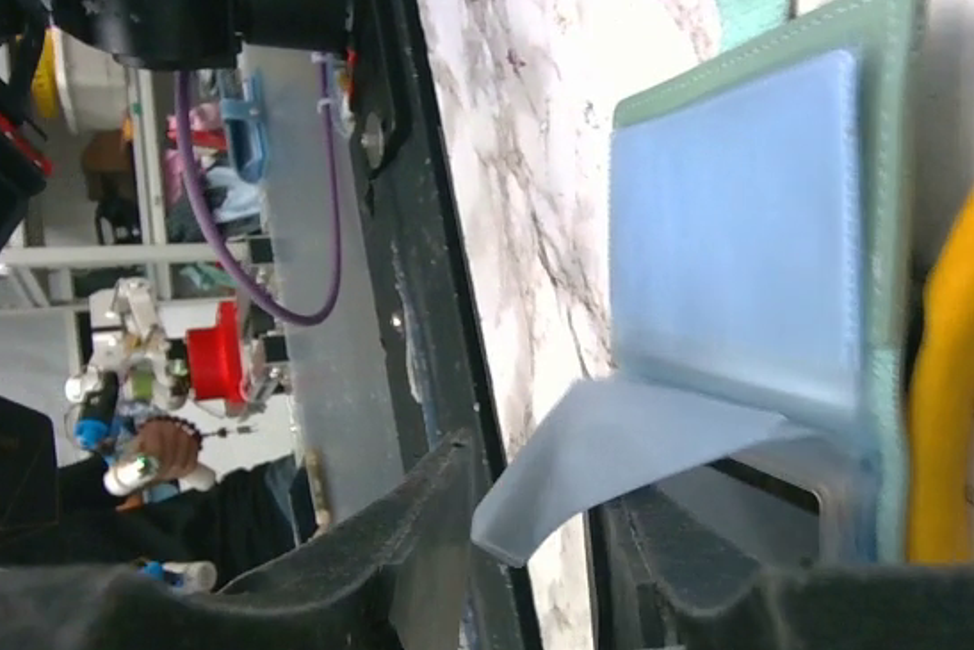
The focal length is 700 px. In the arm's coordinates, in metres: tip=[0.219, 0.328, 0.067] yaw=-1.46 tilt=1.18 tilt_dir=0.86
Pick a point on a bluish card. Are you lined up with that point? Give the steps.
Bluish card: at (647, 442)
Where the gripper would land if it went straight down: (724, 417)
Offset right in the image ≈ 0.017 m (measured in the arm's xy plane; from this camera angle, the point appears left of the landing spot)
Offset up in the image ≈ 0.003 m
Image right, in the arm's axes = (cos(yaw), sin(yaw)) = (cos(-1.46), sin(-1.46)) = (0.111, -0.994)
Image up, in the arm's axes = (-sin(yaw), cos(yaw)) = (0.994, 0.111)
Move = offset right × image right + offset up × image up = 0.017 × (0.111, -0.994) + 0.003 × (0.994, 0.111) = (0.005, -0.017) m
New position = tip + move = (0.219, 0.328) + (0.005, -0.017) = (0.224, 0.311) m
Length of the move = √(0.005² + (-0.017)²) = 0.018 m
Lined up (within 0.02 m)? 0.018 < 0.02, so yes
